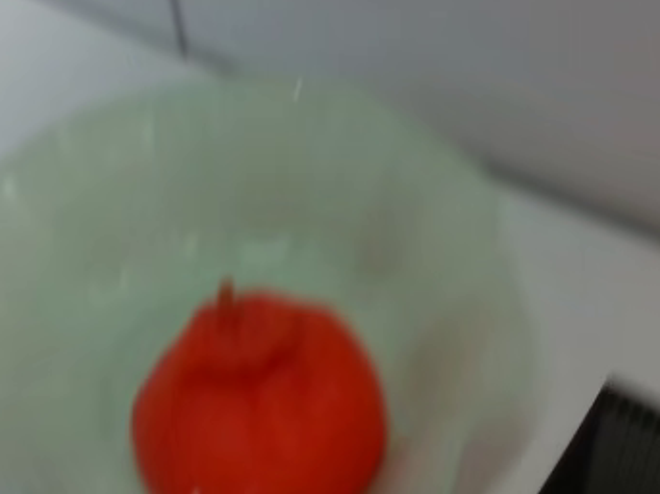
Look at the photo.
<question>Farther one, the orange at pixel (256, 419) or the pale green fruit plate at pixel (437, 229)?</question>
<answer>The pale green fruit plate</answer>
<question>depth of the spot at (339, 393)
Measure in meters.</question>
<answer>0.373 meters</answer>
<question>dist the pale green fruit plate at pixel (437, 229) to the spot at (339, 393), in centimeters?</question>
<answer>8.1 centimeters</answer>
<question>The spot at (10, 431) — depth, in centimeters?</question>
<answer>40.5 centimeters</answer>
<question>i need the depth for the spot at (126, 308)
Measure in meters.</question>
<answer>0.455 meters</answer>
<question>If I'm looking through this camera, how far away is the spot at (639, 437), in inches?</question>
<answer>11.9 inches</answer>
